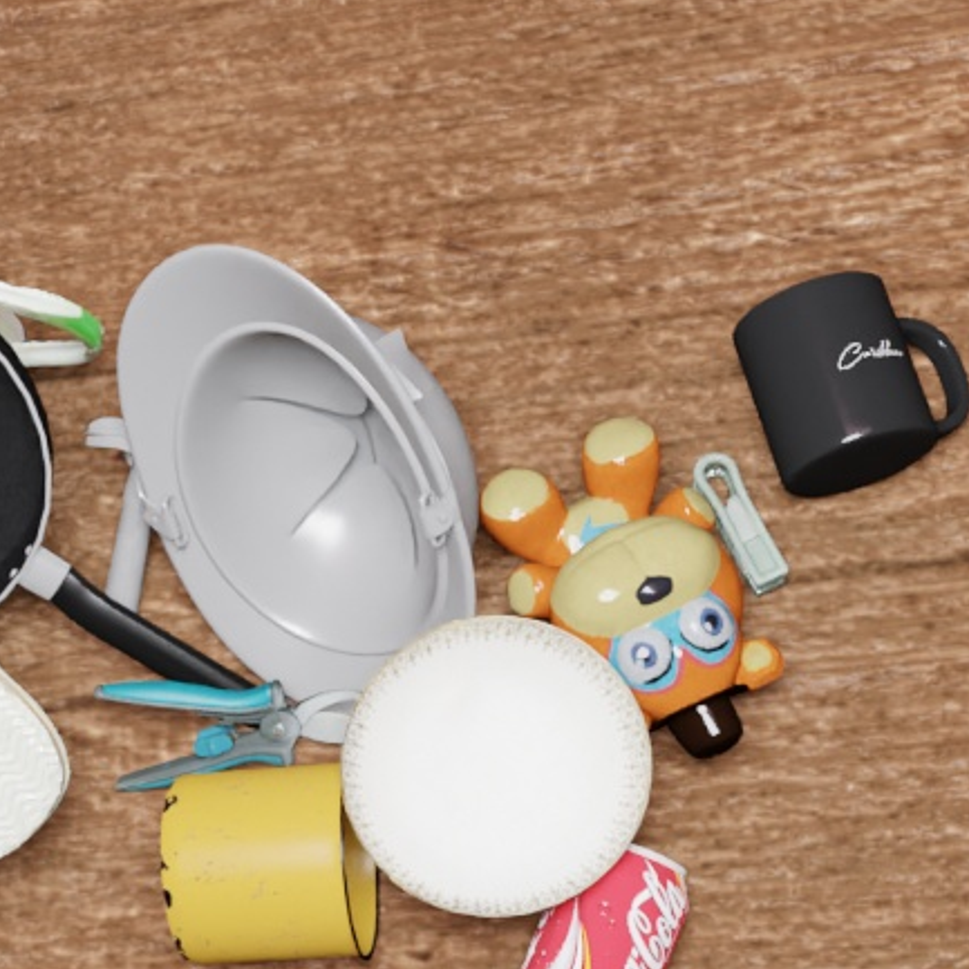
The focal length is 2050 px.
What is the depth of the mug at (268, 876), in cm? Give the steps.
Opposite edges: (160, 872), (377, 872)
True size ≈ 11.0 cm
Apparent size = 377 - 160 = 217 px
Depth = focal length · true size / apparent size = 2050 · 11.0 / 217 = 103.9 cm
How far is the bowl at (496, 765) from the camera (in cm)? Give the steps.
Opposite edges: (339, 765), (652, 765)
True size ≈ 15.2 cm
Apparent size = 652 - 339 = 313 px
Depth = focal length · true size / apparent size = 2050 · 15.2 / 313 = 99.6 cm
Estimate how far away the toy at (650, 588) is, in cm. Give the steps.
Opposite edges: (583, 441), (732, 747)
True size ≈ 17.0 cm
Apparent size = √((732 - 583)² + (747 - 441)²) = 340 px
Depth = focal length · true size / apparent size = 2050 · 17.0 / 340 = 102.5 cm
